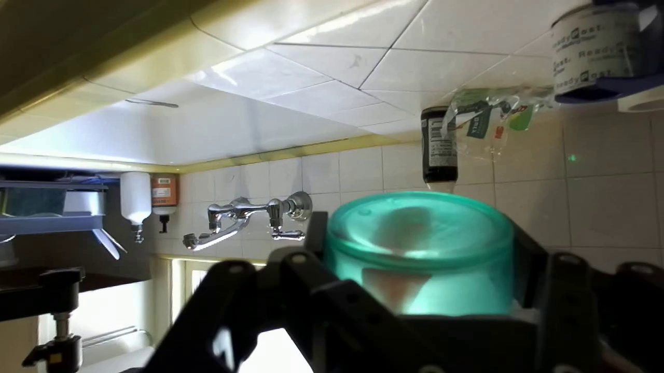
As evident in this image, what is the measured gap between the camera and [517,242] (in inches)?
5.40

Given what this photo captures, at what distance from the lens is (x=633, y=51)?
0.230m

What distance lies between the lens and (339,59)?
1.054ft

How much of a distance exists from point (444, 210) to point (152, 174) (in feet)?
3.862

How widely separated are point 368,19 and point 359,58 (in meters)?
0.071

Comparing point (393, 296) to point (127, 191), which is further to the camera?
point (127, 191)

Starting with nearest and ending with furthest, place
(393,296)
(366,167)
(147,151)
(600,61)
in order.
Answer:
(393,296) < (600,61) < (366,167) < (147,151)

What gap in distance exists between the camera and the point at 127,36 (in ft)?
0.949

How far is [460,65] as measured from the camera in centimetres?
34.8

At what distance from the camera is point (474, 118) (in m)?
0.442

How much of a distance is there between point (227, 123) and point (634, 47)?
59.2 cm

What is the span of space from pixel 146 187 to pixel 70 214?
0.662ft

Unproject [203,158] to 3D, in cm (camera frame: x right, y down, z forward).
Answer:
(-37.4, -8.4, 108.3)

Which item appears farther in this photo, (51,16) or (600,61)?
(51,16)

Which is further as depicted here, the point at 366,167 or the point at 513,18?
the point at 366,167

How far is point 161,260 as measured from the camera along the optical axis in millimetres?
1329

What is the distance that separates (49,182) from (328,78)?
0.932 meters

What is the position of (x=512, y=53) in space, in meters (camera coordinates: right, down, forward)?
(0.149, -0.113, 0.320)

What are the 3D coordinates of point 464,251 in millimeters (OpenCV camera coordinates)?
(45, 22, 134)

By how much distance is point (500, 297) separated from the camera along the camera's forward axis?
13.7 centimetres

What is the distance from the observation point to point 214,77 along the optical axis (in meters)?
0.352

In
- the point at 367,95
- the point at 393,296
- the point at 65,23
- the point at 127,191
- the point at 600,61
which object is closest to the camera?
the point at 393,296
